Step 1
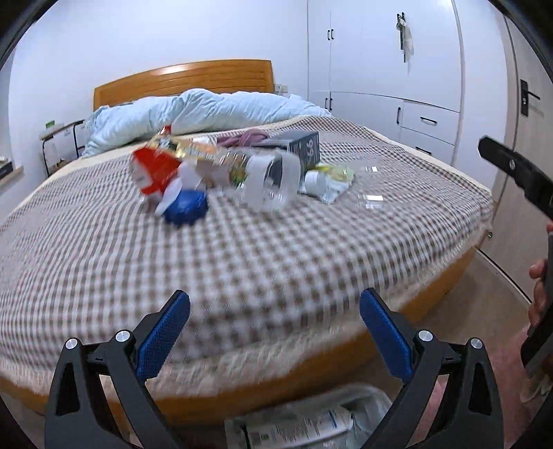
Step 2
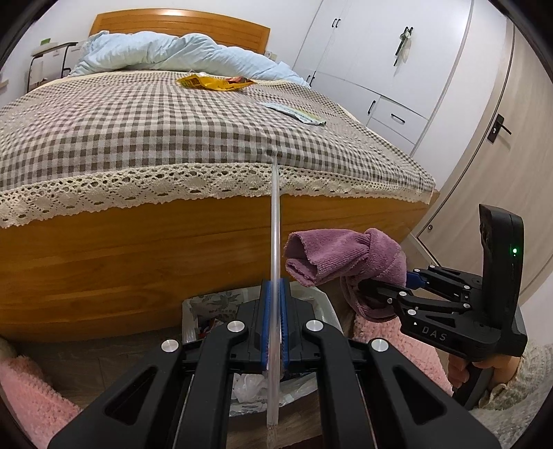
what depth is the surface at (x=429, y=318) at Around 0.114 meters.
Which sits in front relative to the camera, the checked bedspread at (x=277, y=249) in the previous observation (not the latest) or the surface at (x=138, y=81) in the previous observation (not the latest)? The checked bedspread at (x=277, y=249) in the previous observation (not the latest).
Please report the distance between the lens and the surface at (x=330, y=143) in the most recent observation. Around 0.278 meters.
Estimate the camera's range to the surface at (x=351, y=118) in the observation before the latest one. Around 1.490 meters.
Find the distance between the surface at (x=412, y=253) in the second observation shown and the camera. Around 1.062 meters.
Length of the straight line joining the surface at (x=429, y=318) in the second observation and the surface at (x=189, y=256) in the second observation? Around 0.261 meters.
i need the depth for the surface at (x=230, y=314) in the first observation Around 0.128 meters.
